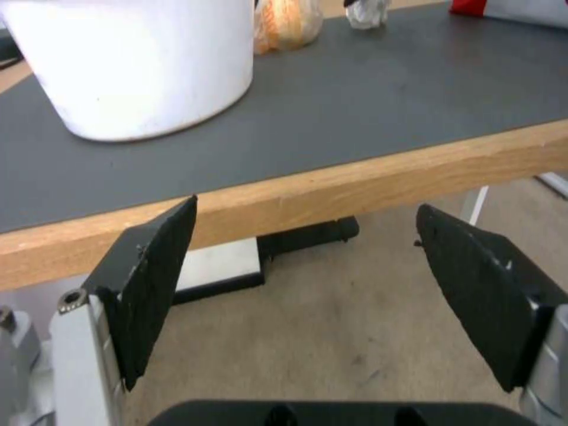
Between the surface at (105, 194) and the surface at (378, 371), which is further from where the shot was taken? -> surface at (378, 371)
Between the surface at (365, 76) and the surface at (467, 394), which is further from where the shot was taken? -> surface at (467, 394)
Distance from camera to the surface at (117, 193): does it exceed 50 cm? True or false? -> false
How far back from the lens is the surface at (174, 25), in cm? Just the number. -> 19.8
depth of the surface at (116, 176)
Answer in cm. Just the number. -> 20.6
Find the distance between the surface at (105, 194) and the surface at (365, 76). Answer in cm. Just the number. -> 25.6
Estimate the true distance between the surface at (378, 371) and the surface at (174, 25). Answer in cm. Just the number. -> 101.5
